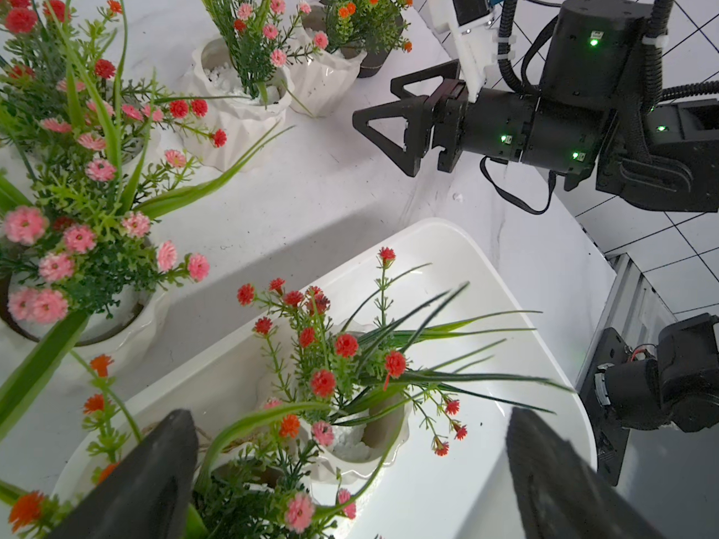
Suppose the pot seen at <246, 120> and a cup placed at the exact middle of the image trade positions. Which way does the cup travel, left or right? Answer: left
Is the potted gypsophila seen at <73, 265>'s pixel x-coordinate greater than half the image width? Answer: no
